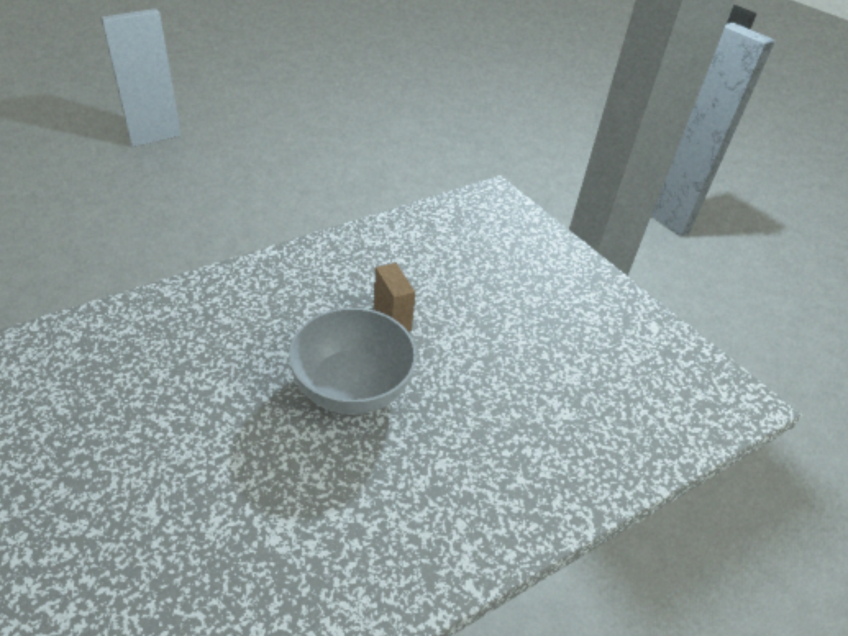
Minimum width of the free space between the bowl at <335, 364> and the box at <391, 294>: 0.9 in
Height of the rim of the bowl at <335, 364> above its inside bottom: 2.1 in
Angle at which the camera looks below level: 44 degrees
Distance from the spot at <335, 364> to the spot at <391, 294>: 4.7 in
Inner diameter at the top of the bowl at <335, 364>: 6.0 in
